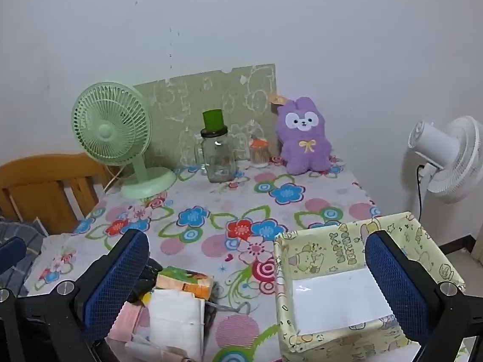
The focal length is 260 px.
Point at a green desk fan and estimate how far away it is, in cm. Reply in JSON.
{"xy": [110, 116], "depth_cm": 53.0}
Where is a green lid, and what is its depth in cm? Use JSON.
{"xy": [214, 122], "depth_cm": 65.0}
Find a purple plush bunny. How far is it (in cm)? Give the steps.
Pixel: (306, 149)
Edges: (281, 140), (324, 131)
Span in pixels = sqrt((324 - 281)^2 + (140 - 131)^2) = 44 px
Actual span: about 12.1 cm
Distance from the camera = focal length * actual span / span in pixels = 260 * 12.1 / 44 = 71.5 cm
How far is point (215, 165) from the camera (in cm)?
67.7
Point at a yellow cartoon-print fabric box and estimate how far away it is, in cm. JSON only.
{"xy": [330, 249], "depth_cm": 32.5}
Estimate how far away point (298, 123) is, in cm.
69.3
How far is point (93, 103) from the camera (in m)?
0.52
